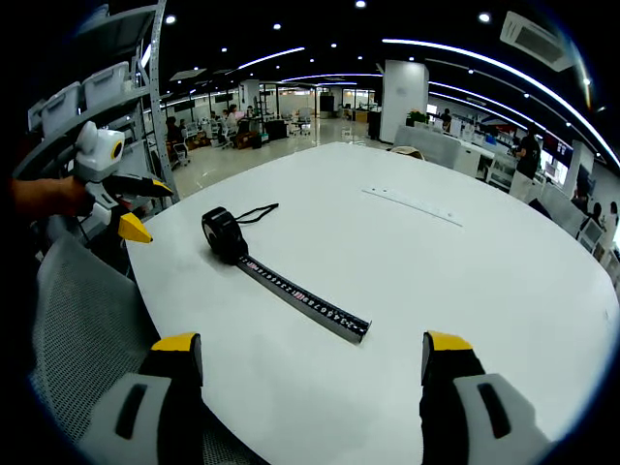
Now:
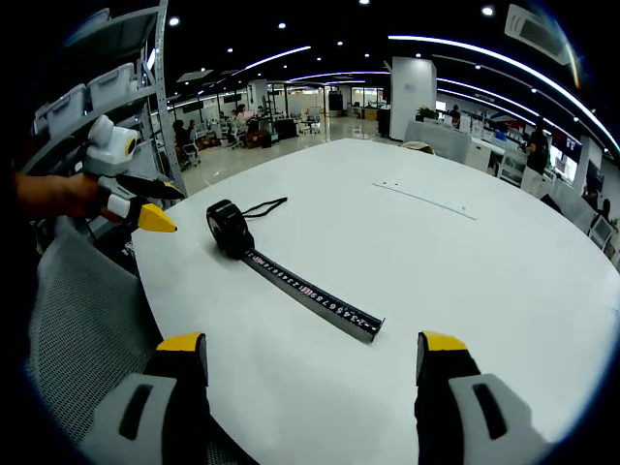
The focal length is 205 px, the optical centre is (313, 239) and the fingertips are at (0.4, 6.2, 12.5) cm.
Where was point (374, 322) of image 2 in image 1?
[361, 324]
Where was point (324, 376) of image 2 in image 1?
[316, 375]
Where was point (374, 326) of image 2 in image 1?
[362, 328]
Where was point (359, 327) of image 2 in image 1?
[348, 329]
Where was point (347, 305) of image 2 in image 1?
[337, 309]
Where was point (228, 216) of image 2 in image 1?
[223, 224]
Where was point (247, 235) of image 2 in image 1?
[241, 242]
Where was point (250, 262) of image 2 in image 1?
[244, 267]
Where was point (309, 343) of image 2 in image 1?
[302, 344]
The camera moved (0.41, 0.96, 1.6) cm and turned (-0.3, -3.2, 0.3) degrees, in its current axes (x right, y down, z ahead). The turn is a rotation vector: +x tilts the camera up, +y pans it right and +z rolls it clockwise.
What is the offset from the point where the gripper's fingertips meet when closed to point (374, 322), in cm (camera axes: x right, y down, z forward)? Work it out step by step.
Same point in image 1: (361, 324)
Lens distortion: small
Without the rotation = (361, 324) rotated by (0.3, 3.2, -0.3) degrees = (374, 324)
Shift in y = 324 − 322 = 2 px, too small to triangulate
Depth ≈ 20.6 cm
Right of the camera ≈ 6.7 cm
Down from the camera ≈ 9.1 cm
From the fingertips = (right, down, depth) − fingertips = (6.7, 9.1, 20.6) − (0.4, 6.2, 12.5) = (6.3, 2.9, 8.1) cm
Would the fingertips close on that exact spot? no
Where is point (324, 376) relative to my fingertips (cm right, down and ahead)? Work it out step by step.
Same point in image 1: (316, 375)
Lens distortion: too large to triangulate
Depth ≈ 17.4 cm
Right of the camera ≈ 1.1 cm
Down from the camera ≈ 13.9 cm
From the fingertips = (right, down, depth) − fingertips = (1.1, 13.9, 17.4) − (0.4, 6.2, 12.5) = (0.7, 7.7, 4.9) cm
Would the fingertips close on that exact spot? no
